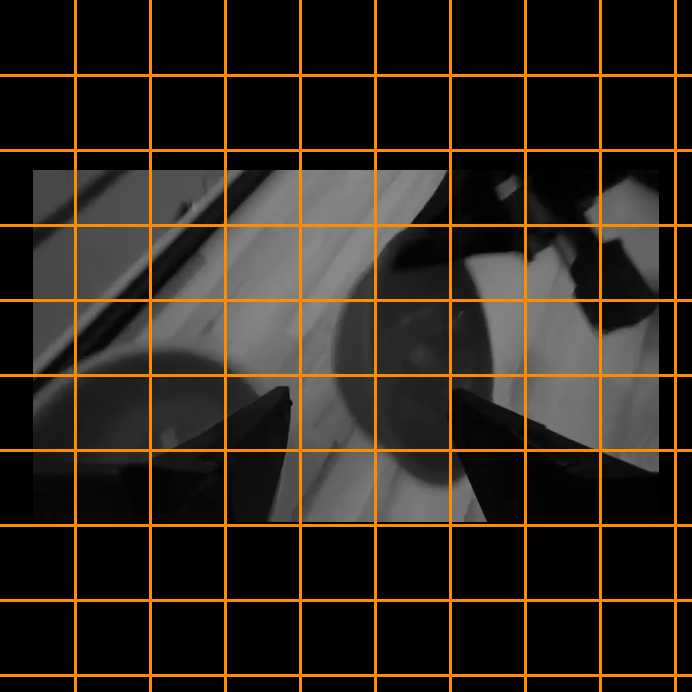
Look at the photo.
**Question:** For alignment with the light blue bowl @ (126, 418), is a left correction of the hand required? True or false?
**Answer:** true

